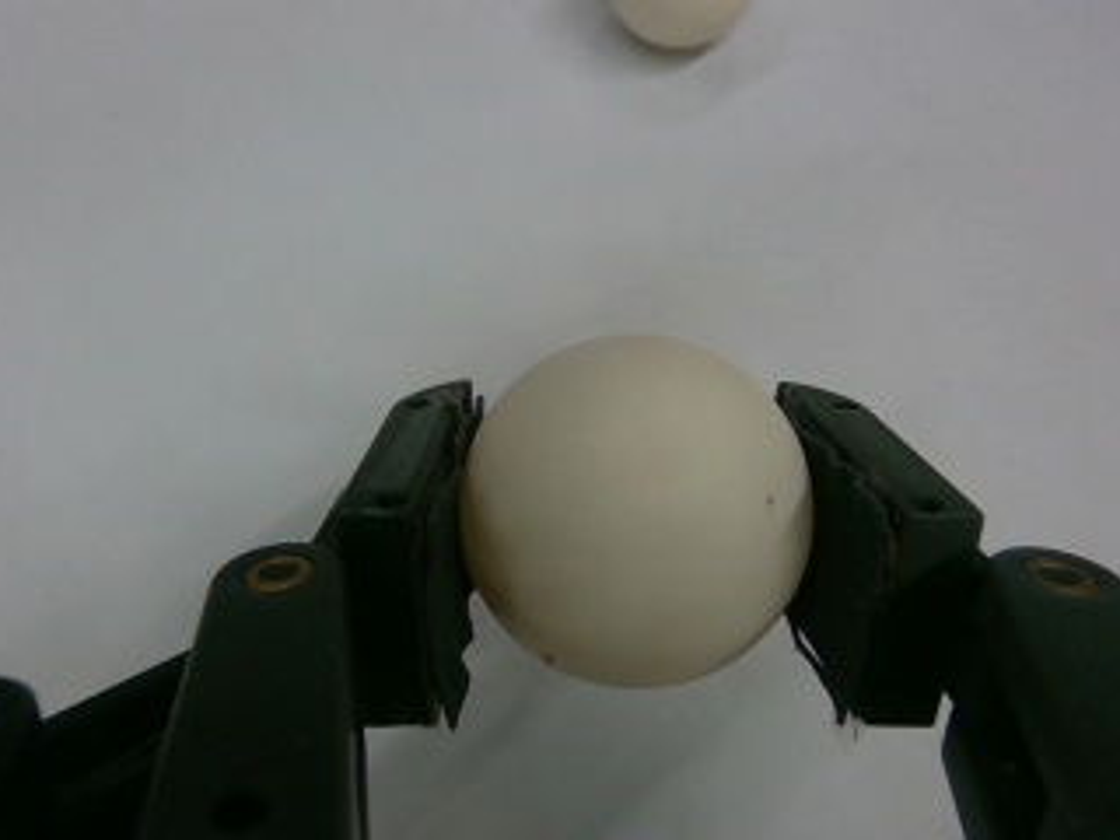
How far should the jaws open to grab the egg located at 638,509? Roughly is fine. Spell it out.
=> thirty-nine millimetres
The egg located at 638,509 is how far from the camera? Roughly is fine. Spell it out.
=> seventy-six millimetres
